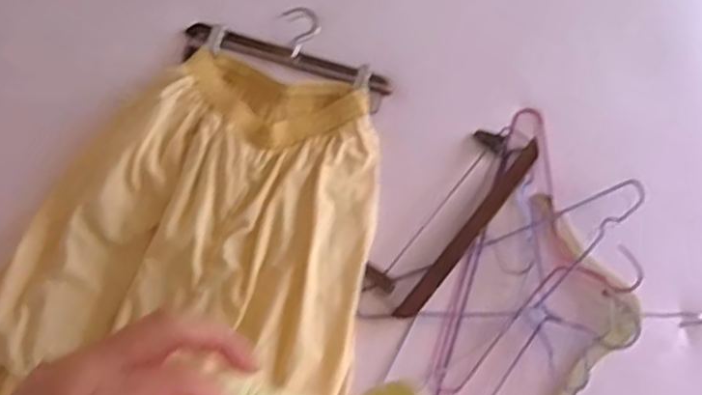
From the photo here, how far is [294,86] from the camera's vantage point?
0.96 m

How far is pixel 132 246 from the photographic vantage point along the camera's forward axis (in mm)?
878

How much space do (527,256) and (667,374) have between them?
8.58 inches

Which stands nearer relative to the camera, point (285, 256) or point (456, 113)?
point (285, 256)

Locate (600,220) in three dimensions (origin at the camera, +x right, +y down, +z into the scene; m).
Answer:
(0.325, 0.028, 0.910)

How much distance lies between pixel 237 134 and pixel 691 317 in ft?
2.06

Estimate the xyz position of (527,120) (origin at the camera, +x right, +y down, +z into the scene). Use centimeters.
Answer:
(25.1, -11.1, 97.3)

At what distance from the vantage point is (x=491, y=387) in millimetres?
866

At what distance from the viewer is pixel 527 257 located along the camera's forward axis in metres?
0.91

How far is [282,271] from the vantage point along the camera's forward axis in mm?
861

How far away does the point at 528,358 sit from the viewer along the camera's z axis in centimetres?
87.2

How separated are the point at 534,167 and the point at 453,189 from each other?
11.9 cm

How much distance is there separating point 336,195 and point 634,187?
15.49 inches

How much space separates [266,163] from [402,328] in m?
0.28

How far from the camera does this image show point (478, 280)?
90.1 centimetres

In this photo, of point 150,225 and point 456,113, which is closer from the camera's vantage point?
point 150,225

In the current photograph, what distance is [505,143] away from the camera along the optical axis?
95.6cm

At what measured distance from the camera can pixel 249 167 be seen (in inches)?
35.50

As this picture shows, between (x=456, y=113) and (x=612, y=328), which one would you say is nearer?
(x=612, y=328)

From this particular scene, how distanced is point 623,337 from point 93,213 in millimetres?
686

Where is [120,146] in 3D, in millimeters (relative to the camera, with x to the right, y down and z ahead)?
(-309, -69, 896)
